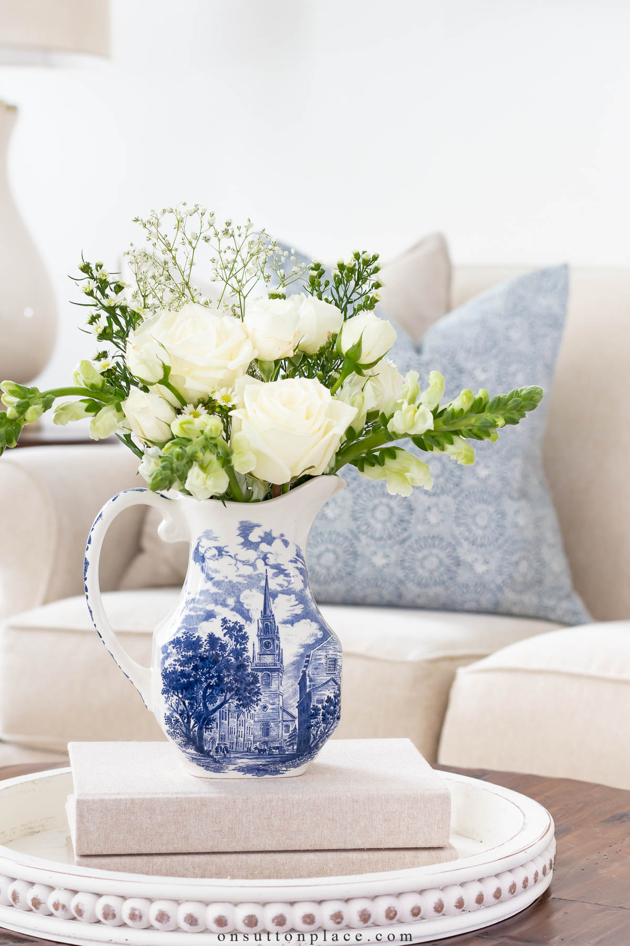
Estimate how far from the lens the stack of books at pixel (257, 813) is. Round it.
106 centimeters
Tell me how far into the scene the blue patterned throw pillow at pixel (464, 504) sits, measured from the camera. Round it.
210 centimeters
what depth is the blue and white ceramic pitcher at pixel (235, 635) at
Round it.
108 centimeters
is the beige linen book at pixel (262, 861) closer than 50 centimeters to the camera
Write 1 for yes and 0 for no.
0
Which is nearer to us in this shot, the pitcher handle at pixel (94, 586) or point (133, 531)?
the pitcher handle at pixel (94, 586)
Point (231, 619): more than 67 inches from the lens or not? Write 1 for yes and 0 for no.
0
